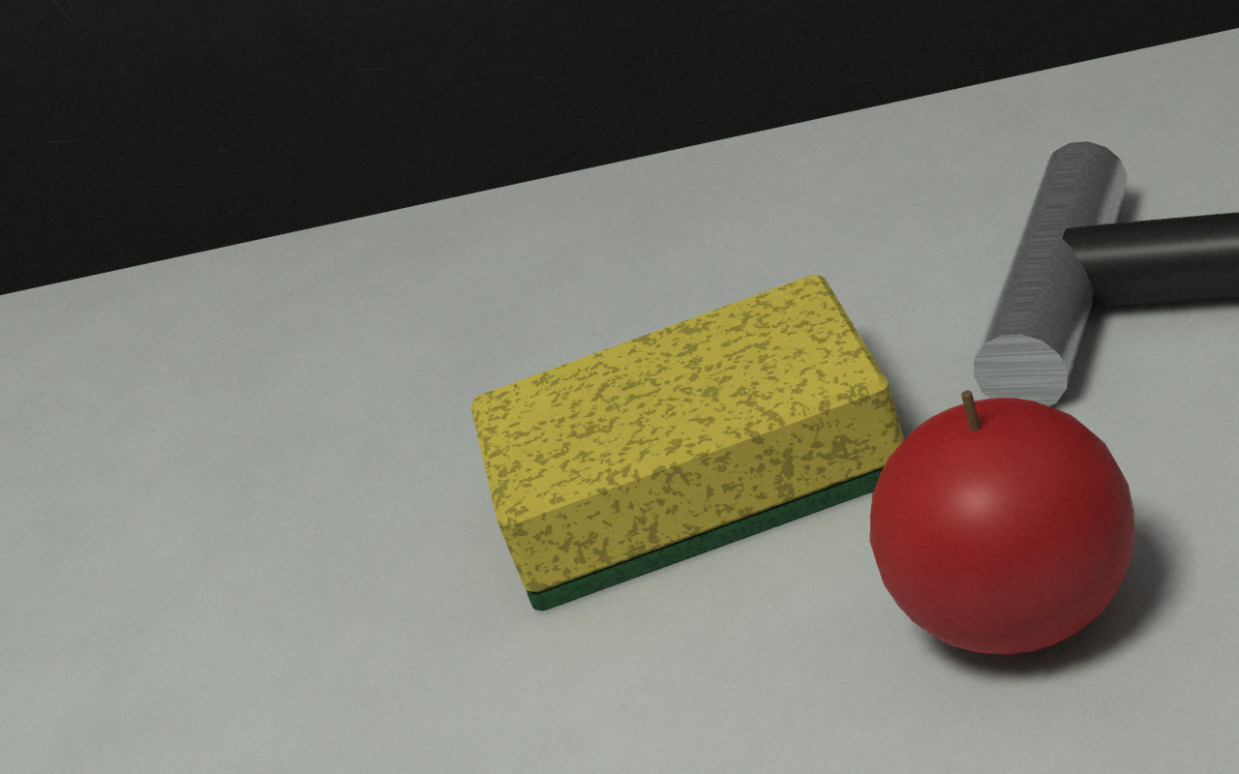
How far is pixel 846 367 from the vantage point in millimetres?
587

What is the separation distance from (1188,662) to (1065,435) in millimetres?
61

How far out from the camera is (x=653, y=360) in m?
0.622

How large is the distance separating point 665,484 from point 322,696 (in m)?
0.113

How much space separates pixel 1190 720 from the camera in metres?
0.480

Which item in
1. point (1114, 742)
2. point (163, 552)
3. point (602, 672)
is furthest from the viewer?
point (163, 552)

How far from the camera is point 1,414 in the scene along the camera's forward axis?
2.637ft

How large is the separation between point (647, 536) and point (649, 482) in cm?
1.7

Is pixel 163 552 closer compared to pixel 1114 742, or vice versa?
pixel 1114 742

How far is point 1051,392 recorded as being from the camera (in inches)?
23.40

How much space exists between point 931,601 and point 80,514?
0.341 meters

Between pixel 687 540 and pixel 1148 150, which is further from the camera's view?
pixel 1148 150

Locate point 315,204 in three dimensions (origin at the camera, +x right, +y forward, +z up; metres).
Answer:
(-0.154, 1.070, 0.093)

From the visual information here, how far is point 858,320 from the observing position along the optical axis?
26.43 inches

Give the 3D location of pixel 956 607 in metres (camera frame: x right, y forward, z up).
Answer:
(0.078, 0.491, -0.051)

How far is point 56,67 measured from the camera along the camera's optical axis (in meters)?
1.046

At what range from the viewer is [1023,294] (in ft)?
1.980
